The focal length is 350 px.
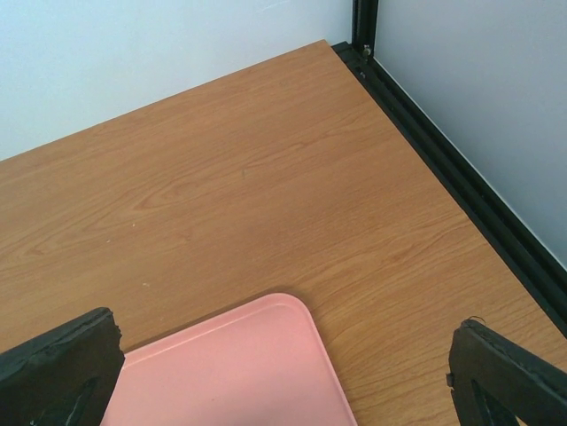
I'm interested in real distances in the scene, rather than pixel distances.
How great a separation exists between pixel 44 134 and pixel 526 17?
24.89 inches

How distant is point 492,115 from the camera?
0.41m

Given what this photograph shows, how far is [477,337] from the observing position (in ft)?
0.26

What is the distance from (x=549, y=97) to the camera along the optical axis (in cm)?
32.8

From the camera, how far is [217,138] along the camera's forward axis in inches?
19.31

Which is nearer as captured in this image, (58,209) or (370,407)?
(370,407)

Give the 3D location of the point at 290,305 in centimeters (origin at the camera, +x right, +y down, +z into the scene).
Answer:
(0.6, 9.4, 35.0)

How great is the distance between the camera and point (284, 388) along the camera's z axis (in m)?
0.31

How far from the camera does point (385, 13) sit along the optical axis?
1.729ft

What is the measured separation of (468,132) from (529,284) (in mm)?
209

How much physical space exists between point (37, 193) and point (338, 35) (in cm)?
52.7

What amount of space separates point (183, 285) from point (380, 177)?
10.20 inches

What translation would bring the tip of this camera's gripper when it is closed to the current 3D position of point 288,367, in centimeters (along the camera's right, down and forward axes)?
(0.3, 11.0, 22.5)

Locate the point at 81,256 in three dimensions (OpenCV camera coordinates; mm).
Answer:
(-248, 54, 420)

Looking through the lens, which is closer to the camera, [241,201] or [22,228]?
[241,201]

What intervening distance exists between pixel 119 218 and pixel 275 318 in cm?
24.4

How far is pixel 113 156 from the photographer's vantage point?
0.50 meters

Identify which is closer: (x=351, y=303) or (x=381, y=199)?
(x=351, y=303)

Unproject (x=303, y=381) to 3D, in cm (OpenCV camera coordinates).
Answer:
(1.8, 15.2, 31.3)

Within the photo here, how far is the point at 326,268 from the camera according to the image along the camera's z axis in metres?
0.37

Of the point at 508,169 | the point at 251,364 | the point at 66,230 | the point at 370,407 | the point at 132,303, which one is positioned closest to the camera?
the point at 370,407

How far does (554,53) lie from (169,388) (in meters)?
0.47

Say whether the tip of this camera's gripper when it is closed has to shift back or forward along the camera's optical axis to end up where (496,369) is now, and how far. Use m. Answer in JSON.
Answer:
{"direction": "back", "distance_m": 0.024}

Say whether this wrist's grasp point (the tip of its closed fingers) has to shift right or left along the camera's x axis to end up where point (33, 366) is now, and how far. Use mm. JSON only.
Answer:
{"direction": "left", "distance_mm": 46}

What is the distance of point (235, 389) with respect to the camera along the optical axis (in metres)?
0.32

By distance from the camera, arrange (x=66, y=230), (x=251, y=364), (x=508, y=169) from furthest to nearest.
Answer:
(x=66, y=230) > (x=508, y=169) > (x=251, y=364)

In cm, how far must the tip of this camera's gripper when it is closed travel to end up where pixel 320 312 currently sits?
26.0
